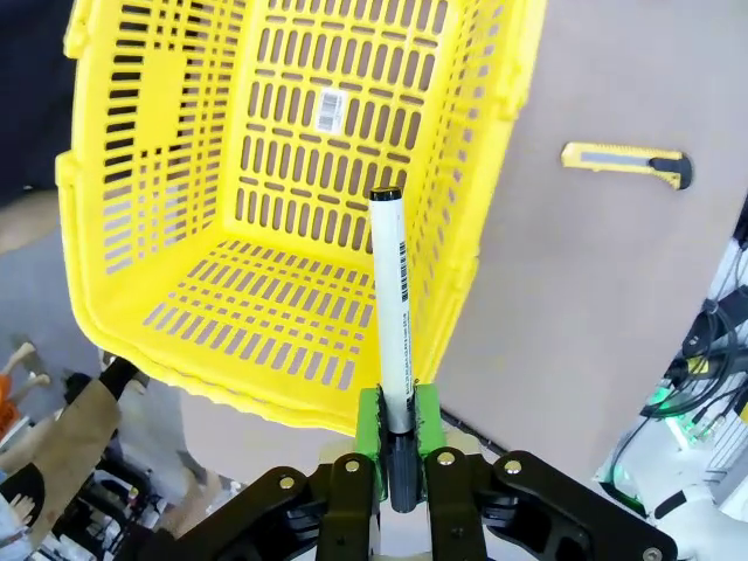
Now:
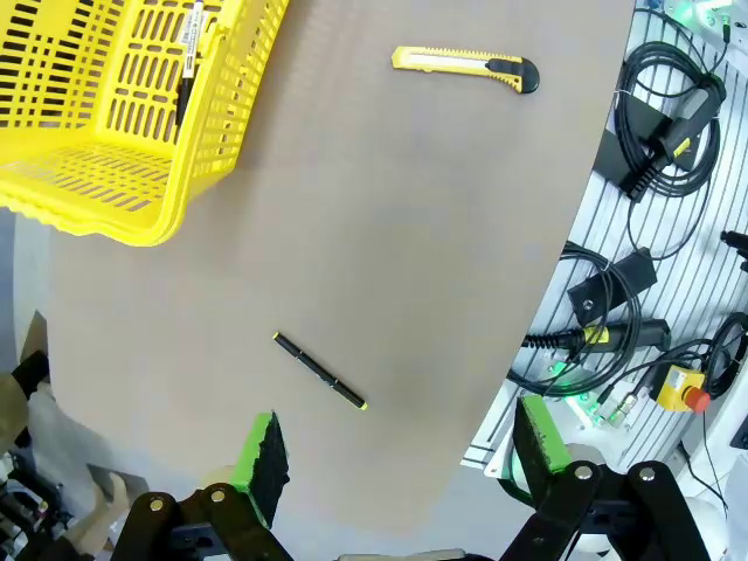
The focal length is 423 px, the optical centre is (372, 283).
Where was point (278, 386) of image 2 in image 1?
hidden
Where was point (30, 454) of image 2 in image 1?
[117, 443]
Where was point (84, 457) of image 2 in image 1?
[174, 444]
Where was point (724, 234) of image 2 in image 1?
out of view
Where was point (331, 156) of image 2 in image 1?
[498, 255]
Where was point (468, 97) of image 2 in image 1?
[630, 194]
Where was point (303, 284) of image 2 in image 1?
[465, 368]
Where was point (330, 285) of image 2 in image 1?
[490, 368]
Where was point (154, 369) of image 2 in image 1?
[308, 435]
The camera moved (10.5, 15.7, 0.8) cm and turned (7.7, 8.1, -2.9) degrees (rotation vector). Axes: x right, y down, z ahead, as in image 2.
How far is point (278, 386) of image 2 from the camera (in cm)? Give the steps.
Match in image 1: hidden, so can't triangulate
Estimated depth ≈ 47.7 cm
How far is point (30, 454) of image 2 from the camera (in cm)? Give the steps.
Match in image 1: (117, 443)
Lens distortion: too large to triangulate
Estimated depth ≈ 169.6 cm
